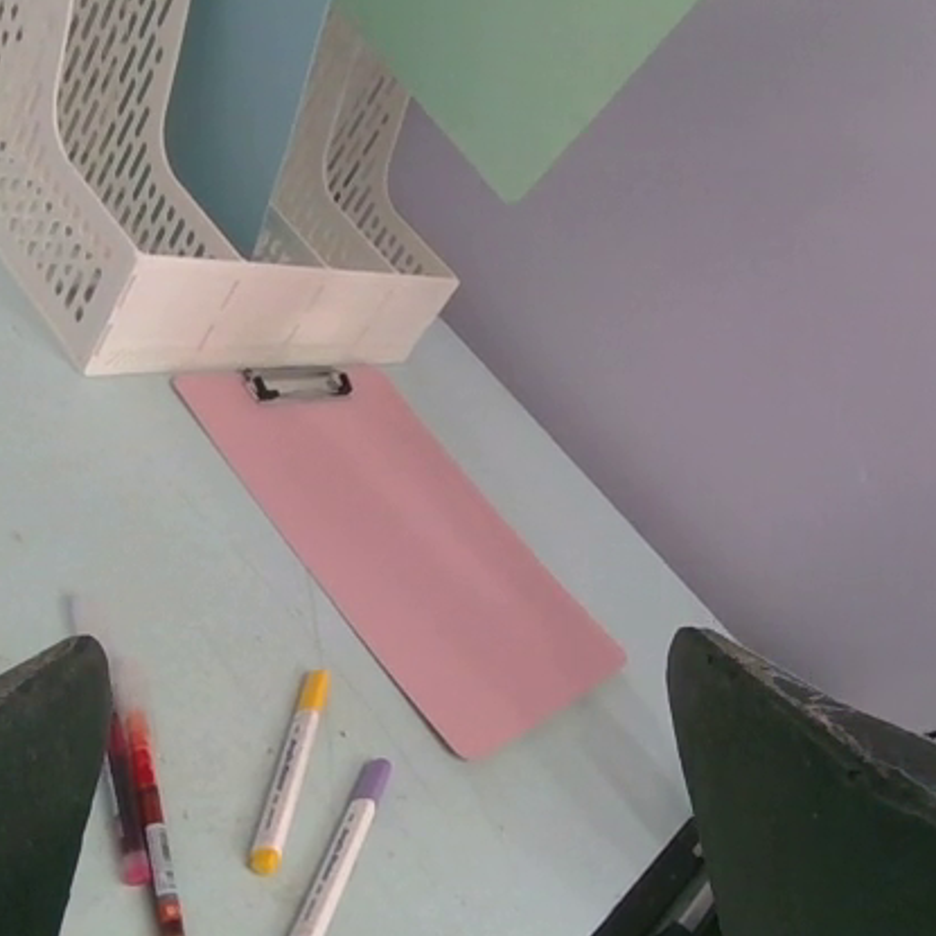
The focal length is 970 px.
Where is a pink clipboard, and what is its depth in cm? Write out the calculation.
Pixel: (465, 619)
Edge pixels: (289, 399), (550, 716)
Apparent size = sqrt((550 - 289)^2 + (716 - 399)^2) = 411 px
Real size ≈ 28.4 cm
Distance from the camera = focal length * real size / apparent size = 970 * 28.4 / 411 = 67.0 cm
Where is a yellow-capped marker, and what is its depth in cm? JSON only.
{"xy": [280, 806], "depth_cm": 44.0}
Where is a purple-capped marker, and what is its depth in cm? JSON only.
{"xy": [346, 844], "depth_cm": 44.5}
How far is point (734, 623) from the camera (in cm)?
88.5
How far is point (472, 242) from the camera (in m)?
0.972
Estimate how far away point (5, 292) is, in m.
0.594
